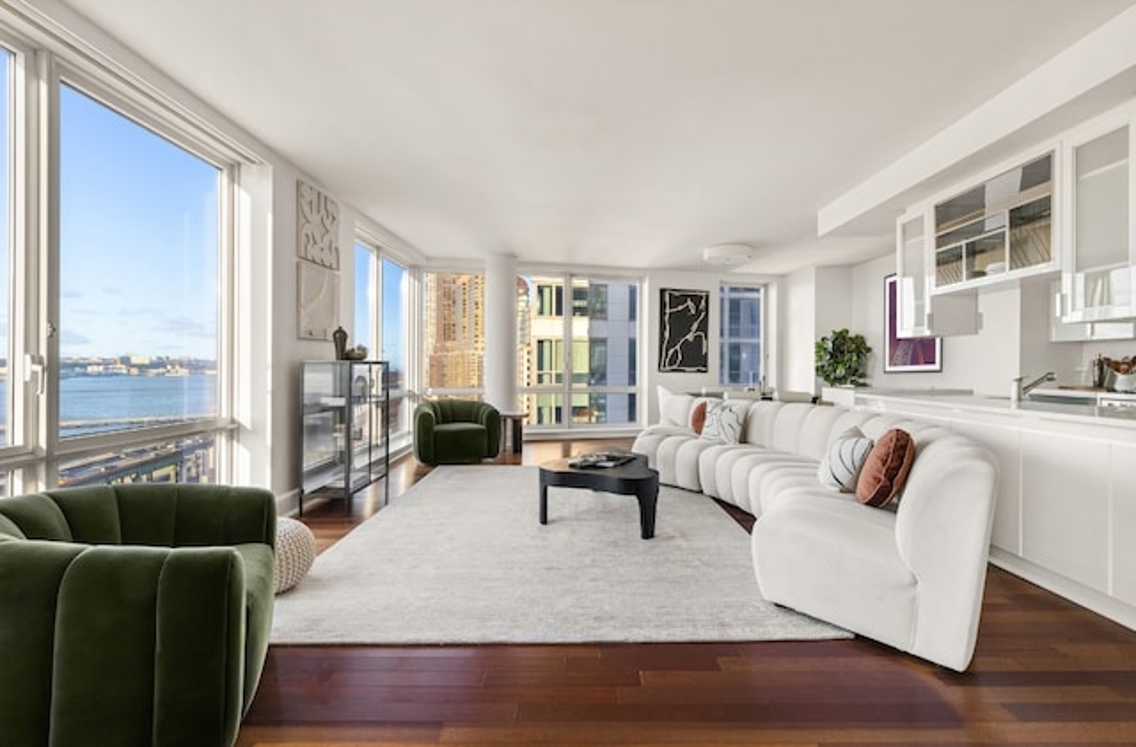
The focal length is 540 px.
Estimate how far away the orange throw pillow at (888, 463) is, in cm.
260.0
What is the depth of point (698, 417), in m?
5.52
